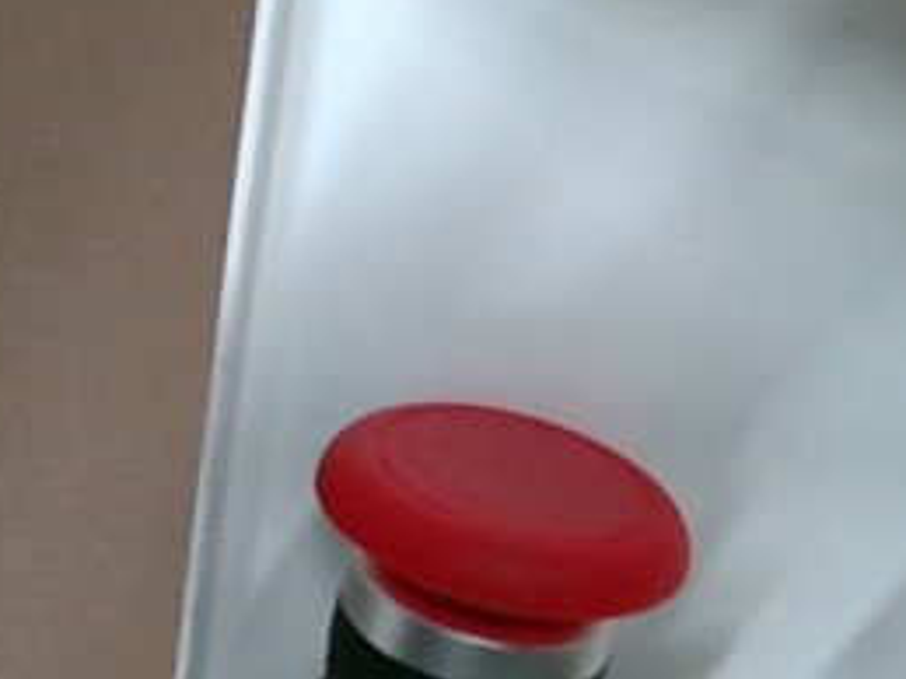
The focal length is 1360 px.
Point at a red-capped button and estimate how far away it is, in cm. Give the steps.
Position in the image: (512, 526)
Edges: (320, 472), (683, 576)
Size in the image = √((683 - 320)² + (576 - 472)²) = 378 px
Physical size ≈ 3.8 cm
Distance = focal length · physical size / size in the image = 1360 · 3.8 / 378 = 13.7 cm
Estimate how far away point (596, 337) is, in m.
0.147
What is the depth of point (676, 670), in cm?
16.2
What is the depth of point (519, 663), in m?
0.134
